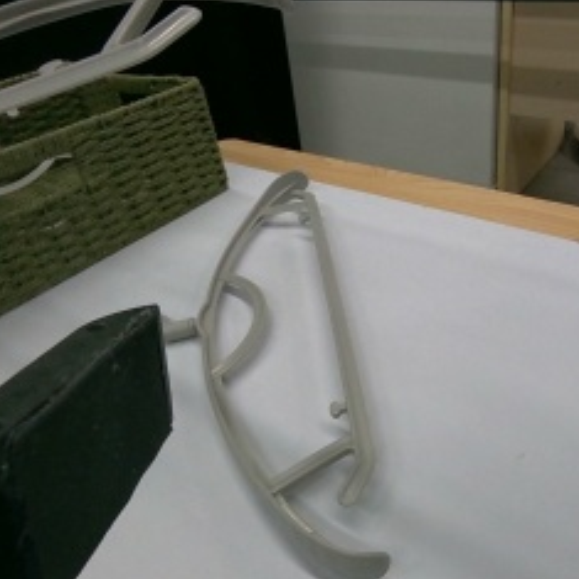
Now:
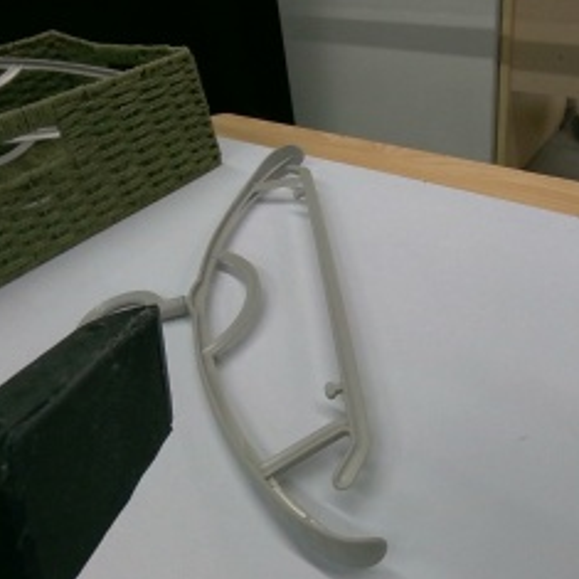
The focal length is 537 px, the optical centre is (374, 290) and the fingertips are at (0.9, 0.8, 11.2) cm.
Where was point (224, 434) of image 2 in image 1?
[232, 452]
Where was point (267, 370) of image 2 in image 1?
[274, 390]
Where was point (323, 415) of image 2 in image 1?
[329, 433]
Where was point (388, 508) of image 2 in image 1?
[391, 524]
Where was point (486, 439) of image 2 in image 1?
[486, 457]
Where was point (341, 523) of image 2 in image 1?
[345, 538]
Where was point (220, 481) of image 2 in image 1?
[229, 498]
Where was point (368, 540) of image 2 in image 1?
[372, 555]
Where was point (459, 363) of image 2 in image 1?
[459, 383]
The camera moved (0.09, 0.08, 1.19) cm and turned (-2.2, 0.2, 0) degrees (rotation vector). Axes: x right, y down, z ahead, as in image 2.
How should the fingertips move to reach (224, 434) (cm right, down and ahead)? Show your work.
Same point in image 1: (232, 452)
Lens distortion: small
Corrected for the turn = (232, 452) rotated by (2.2, -0.2, 0) degrees = (232, 430)
Disparity in x = 232 − 224 = 8 px, too small to triangulate
Estimated depth ≈ 29.2 cm
Right of the camera = (x − centre x) × depth / focal length = (224 − 374) × 29.2 / 537 = -8.2 cm
Down from the camera = (y − centre y) × depth / focal length = (434 − 290) × 29.2 / 537 = 7.8 cm
From the fingertips = (right, down, depth) − fingertips = (-8.2, 7.8, 29.2) − (0.9, 0.8, 11.2) = (-9.1, 7.0, 18.0) cm
Between the fingers? no
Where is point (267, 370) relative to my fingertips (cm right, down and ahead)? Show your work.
Same point in image 1: (274, 390)
Lens distortion: small
Corrected for the turn = (274, 390) rotated by (2.2, -0.2, 0) degrees = (273, 369)
Disparity in x = 273 − 267 = 6 px, too small to triangulate
Estimated depth ≈ 32.9 cm
Right of the camera = (x − centre x) × depth / focal length = (267 − 374) × 32.9 / 537 = -6.6 cm
Down from the camera = (y − centre y) × depth / focal length = (370 − 290) × 32.9 / 537 = 4.9 cm
From the fingertips = (right, down, depth) − fingertips = (-6.6, 4.9, 32.9) − (0.9, 0.8, 11.2) = (-7.5, 4.1, 21.7) cm
Between the fingers? no
